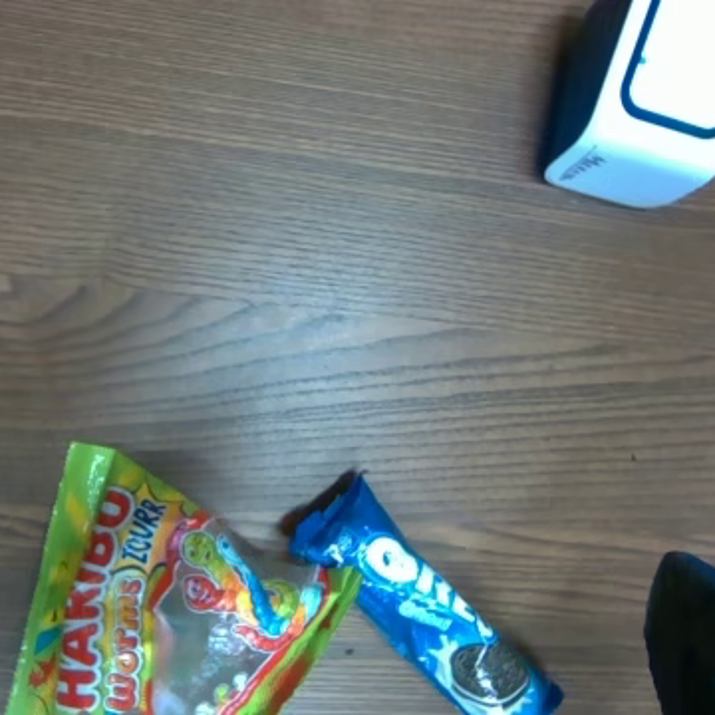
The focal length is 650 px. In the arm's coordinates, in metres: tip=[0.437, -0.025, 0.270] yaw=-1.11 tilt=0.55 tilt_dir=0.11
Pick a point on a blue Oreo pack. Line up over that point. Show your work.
Blue Oreo pack: pixel (443, 638)
Spot straight below the gripper: (197, 447)
Gap right in the picture ≈ 0.134 m
Gap up in the picture ≈ -0.102 m
Picture right, in the arm's axes = (cos(yaw), sin(yaw)) = (cos(-1.11), sin(-1.11)) = (0.445, -0.896)
Picture up, in the arm's axes = (-sin(yaw), cos(yaw)) = (0.896, 0.445)
Move = gap right × picture right + gap up × picture up = 0.134 × (0.445, -0.896) + (-0.102) × (0.896, 0.445) = (-0.032, -0.165) m
Target = tip + move = (0.437, -0.025) + (-0.032, -0.165) = (0.405, -0.190) m
Length of the move = √((-0.032)² + (-0.165)²) = 0.168 m
Lined up before the move (within 0.02 m)? 0.168 ≥ 0.02, so no
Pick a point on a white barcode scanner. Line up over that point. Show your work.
White barcode scanner: pixel (668, 56)
Spot straight below the gripper: (197, 447)
Gap right in the picture ≈ 0.242 m
Gap up in the picture ≈ 0.214 m
Picture right, in the arm's axes = (cos(yaw), sin(yaw)) = (cos(-1.11), sin(-1.11)) = (0.445, -0.896)
Picture up, in the arm's axes = (-sin(yaw), cos(yaw)) = (0.896, 0.445)
Move = gap right × picture right + gap up × picture up = 0.242 × (0.445, -0.896) + 0.214 × (0.896, 0.445) = (0.299, -0.122) m
Target = tip + move = (0.437, -0.025) + (0.299, -0.122) = (0.736, -0.147) m
Length of the move = √(0.299² + (-0.122)²) = 0.323 m
Lined up before the move (within 0.02 m)? 0.323 ≥ 0.02, so no
